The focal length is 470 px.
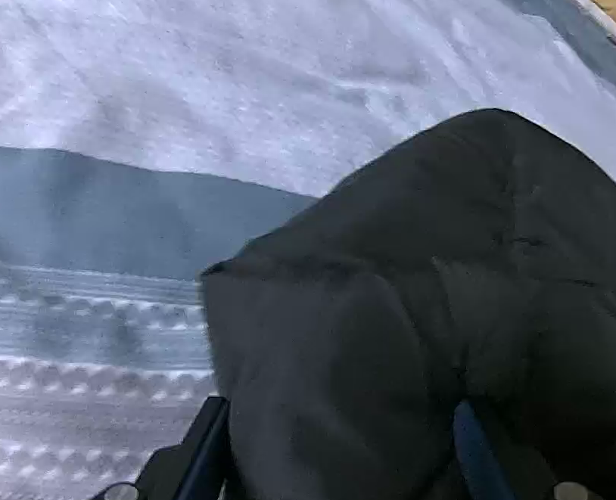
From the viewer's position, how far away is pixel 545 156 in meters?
0.181

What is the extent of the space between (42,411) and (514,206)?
0.173 m

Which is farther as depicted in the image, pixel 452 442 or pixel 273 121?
pixel 273 121

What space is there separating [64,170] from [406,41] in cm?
21.0

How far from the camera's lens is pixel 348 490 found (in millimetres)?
93

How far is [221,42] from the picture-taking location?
0.188m

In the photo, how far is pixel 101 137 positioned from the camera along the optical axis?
14.7 centimetres

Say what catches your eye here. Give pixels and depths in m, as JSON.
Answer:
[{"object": "hood", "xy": [452, 288], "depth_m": 0.125}, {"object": "bed cover", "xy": [66, 91], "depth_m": 0.146}]

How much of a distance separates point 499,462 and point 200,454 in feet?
0.199

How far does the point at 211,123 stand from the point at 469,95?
0.582 feet

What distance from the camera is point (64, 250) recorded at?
0.421 feet

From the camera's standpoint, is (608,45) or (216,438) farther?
(608,45)

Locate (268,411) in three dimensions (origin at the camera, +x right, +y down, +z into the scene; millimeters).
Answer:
(-10, 37, 102)

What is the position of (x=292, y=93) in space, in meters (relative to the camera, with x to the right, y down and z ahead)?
(-0.008, -0.069, 0.196)

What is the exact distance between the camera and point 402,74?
242mm

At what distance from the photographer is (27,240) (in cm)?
12.3

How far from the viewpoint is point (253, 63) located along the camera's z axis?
0.630 ft

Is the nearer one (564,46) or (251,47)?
(251,47)
